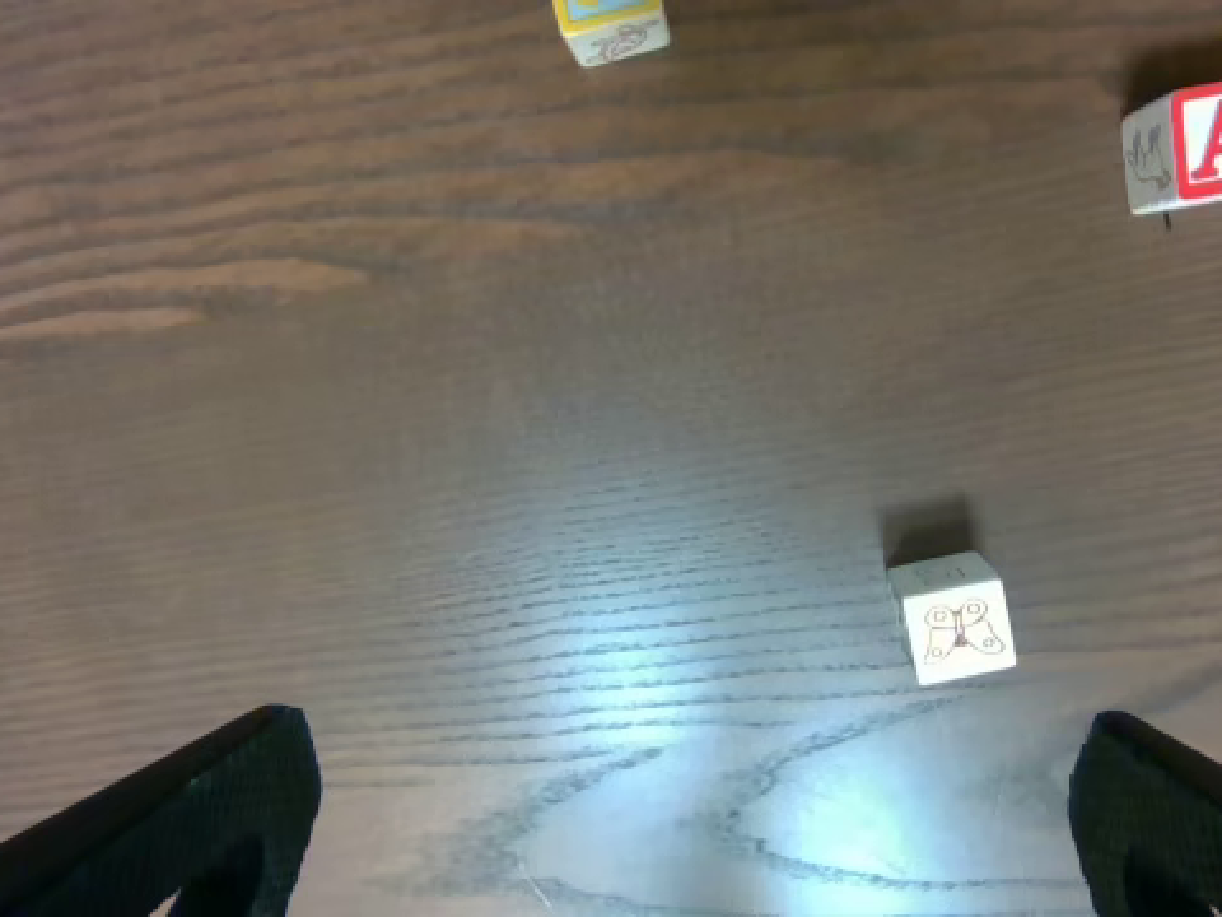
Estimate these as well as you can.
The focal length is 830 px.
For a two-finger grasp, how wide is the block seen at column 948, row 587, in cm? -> 3
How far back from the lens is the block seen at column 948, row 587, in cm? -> 25
